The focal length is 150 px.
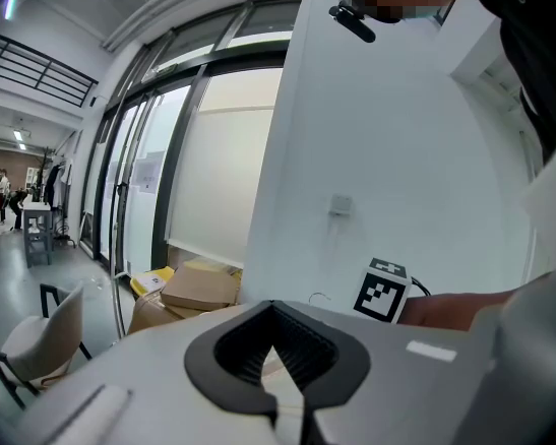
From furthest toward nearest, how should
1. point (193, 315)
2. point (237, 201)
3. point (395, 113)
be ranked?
point (237, 201)
point (395, 113)
point (193, 315)

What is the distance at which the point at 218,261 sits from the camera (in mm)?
1149

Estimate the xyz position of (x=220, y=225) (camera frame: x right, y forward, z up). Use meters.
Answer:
(-0.438, 1.117, -0.018)

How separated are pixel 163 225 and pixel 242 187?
2.696ft

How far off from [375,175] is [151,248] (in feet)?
5.861

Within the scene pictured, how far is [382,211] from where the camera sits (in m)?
0.597

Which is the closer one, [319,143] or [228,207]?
[319,143]

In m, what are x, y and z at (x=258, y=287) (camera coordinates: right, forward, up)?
(-0.087, 0.661, -0.294)

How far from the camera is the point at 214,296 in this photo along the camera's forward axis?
1.768 ft

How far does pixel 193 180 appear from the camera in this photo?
117.1 centimetres

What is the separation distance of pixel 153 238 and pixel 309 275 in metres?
1.405

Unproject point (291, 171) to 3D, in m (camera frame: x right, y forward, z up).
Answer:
(0.058, 0.658, 0.226)

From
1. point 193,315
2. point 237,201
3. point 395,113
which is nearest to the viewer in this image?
point 193,315

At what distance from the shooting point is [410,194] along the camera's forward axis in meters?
0.576

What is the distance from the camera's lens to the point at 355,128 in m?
0.614

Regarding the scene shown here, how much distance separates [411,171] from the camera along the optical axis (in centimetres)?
57.3

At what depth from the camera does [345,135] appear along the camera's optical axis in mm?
622

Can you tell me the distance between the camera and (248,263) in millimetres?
662

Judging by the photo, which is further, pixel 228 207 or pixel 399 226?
pixel 228 207

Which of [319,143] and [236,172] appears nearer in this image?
[319,143]

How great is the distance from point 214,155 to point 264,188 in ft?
2.485

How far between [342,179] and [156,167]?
5.298ft

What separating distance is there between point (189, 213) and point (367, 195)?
126.2cm
